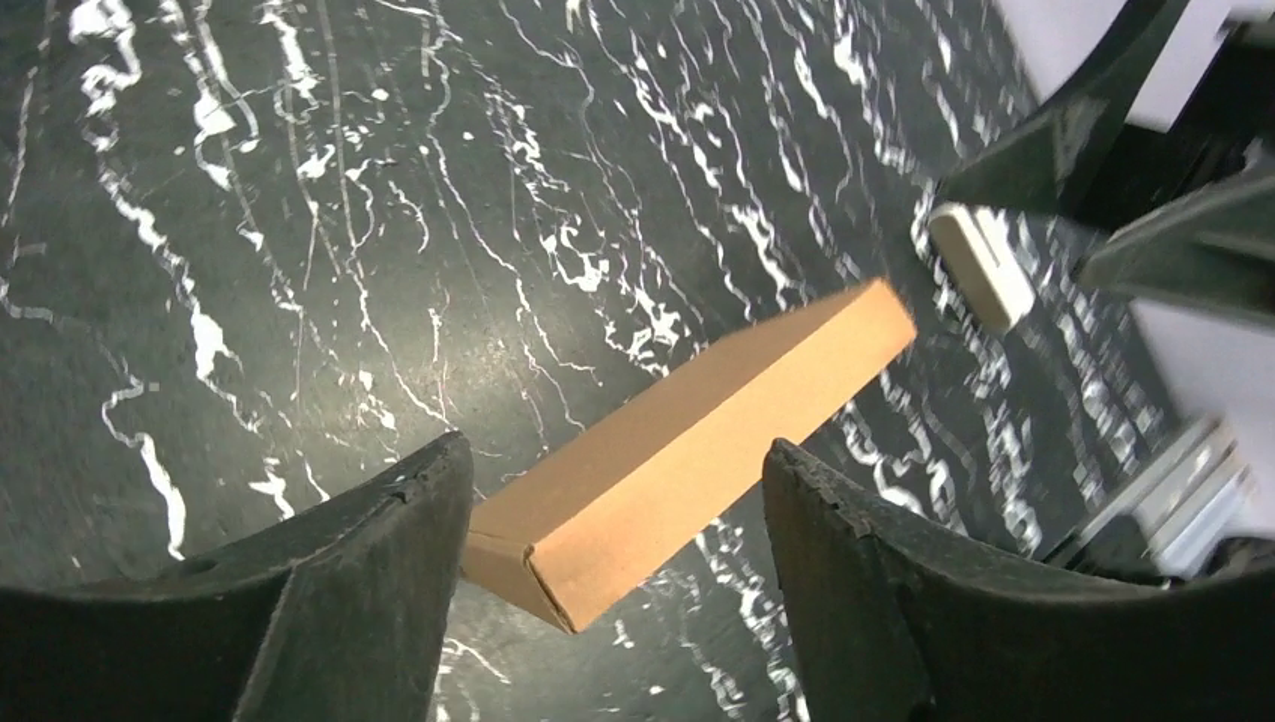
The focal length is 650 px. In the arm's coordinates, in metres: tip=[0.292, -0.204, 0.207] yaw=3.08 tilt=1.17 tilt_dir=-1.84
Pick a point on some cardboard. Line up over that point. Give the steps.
Cardboard: at (596, 518)
Spot straight below the gripper: (448, 488)
Offset right in the image ≈ 0.023 m
Offset up in the image ≈ -0.016 m
Image right, in the arm's axes = (cos(yaw), sin(yaw)) = (cos(3.08), sin(3.08)) = (-0.998, 0.062)
Image up, in the arm's axes = (-sin(yaw), cos(yaw)) = (-0.062, -0.998)
Move = offset right · image right + offset up · image up = 0.023 · (-0.998, 0.062) + (-0.016) · (-0.062, -0.998) = (-0.022, 0.017) m
New position = tip + move = (0.292, -0.204) + (-0.022, 0.017) = (0.270, -0.187) m
Length of the move = √((-0.022)² + 0.017²) = 0.028 m
Already lined up (within 0.02 m)? 0.028 ≥ 0.02, so no
